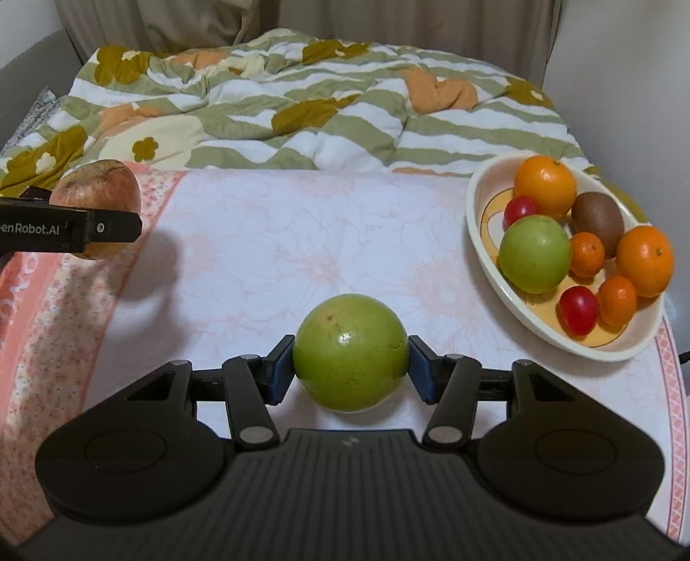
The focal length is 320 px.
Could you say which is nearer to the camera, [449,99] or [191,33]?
[449,99]

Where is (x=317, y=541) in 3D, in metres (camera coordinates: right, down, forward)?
(-0.004, 0.038, 0.032)

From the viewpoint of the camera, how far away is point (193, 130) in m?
0.599

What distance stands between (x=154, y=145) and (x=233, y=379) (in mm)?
704

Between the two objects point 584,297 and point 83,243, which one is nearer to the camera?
point 83,243

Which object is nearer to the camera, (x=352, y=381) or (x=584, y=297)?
(x=352, y=381)

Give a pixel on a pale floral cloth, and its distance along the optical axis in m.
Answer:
(301, 241), 0.234 m

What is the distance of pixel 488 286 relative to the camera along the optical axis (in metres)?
0.214

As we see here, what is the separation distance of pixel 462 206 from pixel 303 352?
0.644 ft

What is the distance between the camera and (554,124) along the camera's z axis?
2.176 feet

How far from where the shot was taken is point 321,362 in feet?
0.366

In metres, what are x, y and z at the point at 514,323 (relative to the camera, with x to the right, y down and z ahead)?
(0.113, 0.038, 0.198)

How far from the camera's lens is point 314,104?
63.8 centimetres

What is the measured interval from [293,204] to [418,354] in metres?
0.176

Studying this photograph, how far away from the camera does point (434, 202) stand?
0.258m

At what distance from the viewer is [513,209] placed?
220 millimetres

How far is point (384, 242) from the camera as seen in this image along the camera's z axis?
23.4 centimetres

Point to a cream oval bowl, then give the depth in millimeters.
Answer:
(484,257), 186 millimeters

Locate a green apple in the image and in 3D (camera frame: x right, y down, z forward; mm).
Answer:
(350, 352), at (0, 30, 110)

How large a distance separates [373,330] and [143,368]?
6.44 inches
